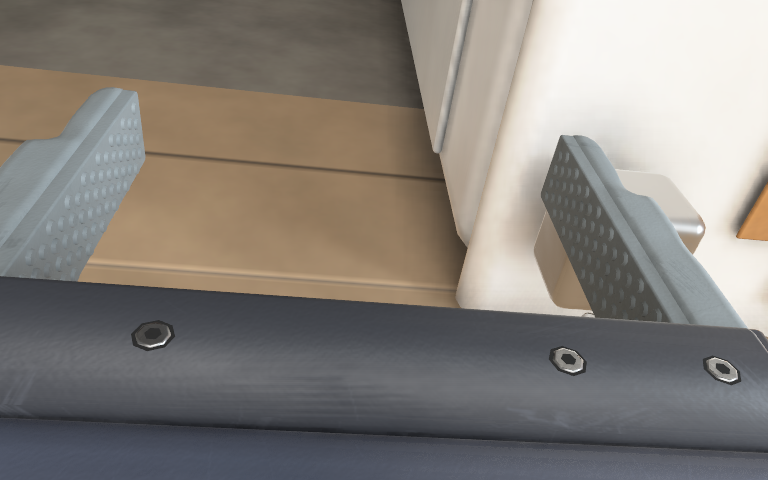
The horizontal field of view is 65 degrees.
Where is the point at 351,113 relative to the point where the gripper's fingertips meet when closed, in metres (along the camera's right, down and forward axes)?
(-0.026, -0.107, 0.464)

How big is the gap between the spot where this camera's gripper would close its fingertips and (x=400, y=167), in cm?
38.8

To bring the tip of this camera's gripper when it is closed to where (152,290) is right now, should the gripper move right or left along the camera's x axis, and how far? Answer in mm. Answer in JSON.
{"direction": "left", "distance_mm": 21}

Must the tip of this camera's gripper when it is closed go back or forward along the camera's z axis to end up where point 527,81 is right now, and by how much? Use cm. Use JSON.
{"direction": "forward", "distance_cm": 14.7}

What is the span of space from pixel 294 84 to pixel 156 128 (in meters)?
0.176

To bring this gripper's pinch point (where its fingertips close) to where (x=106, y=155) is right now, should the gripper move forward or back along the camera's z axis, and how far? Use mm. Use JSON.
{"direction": "back", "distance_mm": 31}

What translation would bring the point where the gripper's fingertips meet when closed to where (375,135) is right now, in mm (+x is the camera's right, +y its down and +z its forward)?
(0, -78, 431)

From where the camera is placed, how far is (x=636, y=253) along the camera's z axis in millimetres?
120

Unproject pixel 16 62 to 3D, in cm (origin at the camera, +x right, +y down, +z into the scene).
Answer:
(-38.2, -18.4, 62.2)

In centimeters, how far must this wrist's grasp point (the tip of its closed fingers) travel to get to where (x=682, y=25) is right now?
21.2

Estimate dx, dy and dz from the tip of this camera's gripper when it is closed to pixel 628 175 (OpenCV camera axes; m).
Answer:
(0.128, -0.006, 0.132)

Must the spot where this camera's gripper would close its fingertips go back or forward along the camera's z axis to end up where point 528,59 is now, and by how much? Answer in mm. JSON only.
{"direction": "forward", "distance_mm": 142}

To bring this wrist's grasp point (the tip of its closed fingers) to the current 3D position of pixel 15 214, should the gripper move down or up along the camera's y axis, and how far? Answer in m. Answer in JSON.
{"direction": "down", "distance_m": 0.021}

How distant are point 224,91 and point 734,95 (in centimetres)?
48.0

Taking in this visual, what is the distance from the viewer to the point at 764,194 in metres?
0.337

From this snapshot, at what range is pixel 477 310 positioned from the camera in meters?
0.081

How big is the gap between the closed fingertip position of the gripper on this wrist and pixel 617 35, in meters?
0.190

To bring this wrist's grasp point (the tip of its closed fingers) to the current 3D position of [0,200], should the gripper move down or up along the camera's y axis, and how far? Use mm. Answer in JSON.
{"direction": "down", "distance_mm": 18}

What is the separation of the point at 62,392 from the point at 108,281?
349 millimetres

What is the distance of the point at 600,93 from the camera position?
307 millimetres
